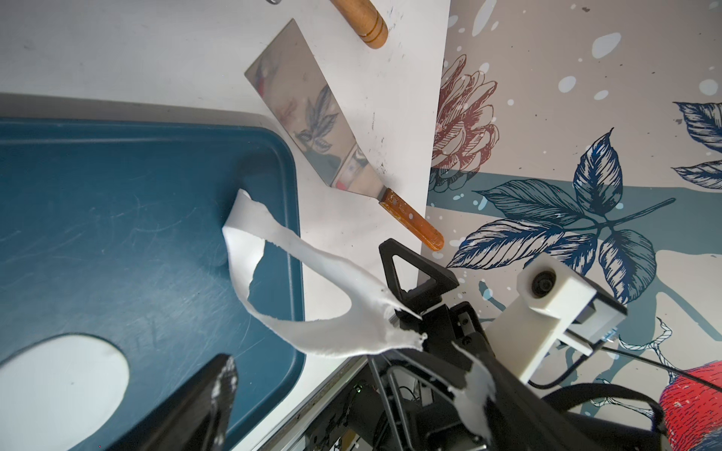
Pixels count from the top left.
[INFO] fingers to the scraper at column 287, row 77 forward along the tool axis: 19 cm.
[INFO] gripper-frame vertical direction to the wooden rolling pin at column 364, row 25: Up.
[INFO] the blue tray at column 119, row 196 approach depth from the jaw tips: 8 cm.
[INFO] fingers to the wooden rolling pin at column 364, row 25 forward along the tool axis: 26 cm.
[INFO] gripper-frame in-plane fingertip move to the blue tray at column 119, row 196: Left 14 cm and up 3 cm.
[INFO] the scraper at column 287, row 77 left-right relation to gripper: Left.
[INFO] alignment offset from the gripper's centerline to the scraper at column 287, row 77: Left 6 cm and up 9 cm.
